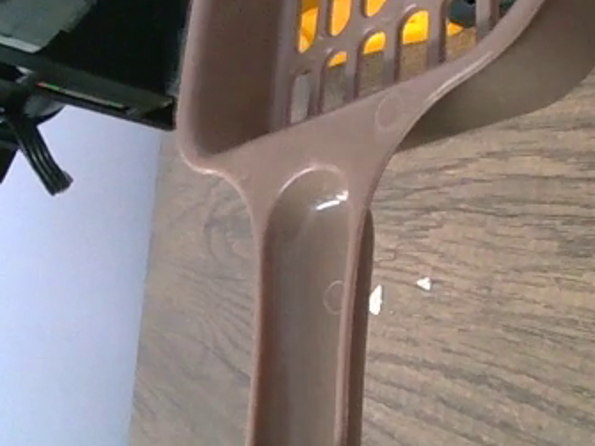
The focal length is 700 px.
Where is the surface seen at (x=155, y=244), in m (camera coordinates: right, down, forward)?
(-0.155, 0.024, 0.770)

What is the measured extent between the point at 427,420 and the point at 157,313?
48.6 centimetres

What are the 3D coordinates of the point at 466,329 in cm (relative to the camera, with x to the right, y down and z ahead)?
(6.8, 4.3, 27.4)

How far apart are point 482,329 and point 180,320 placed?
0.428 m

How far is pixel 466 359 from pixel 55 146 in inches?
25.54

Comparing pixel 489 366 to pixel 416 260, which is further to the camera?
pixel 416 260

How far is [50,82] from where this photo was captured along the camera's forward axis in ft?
0.668

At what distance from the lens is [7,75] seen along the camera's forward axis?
0.203 m

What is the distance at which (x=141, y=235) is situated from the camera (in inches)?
33.29

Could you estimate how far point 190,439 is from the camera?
1.914 feet

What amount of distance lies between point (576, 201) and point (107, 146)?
0.681 m

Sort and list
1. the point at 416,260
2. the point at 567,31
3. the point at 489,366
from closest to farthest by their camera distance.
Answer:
1. the point at 567,31
2. the point at 489,366
3. the point at 416,260

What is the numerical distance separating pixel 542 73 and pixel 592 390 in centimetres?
15.4

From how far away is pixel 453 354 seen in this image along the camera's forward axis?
27.9cm

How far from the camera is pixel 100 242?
32.56 inches

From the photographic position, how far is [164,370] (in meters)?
0.685

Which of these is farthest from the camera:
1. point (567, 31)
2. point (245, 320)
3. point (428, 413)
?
point (245, 320)

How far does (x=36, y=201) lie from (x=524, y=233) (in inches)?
26.24

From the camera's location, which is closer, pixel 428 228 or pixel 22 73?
pixel 22 73

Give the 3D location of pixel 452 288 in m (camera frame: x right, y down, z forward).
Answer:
(0.064, 0.027, 0.285)

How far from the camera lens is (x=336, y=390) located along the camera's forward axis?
0.090 m

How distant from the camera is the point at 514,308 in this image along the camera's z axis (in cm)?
25.0

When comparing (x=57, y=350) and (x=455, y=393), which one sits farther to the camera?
(x=57, y=350)
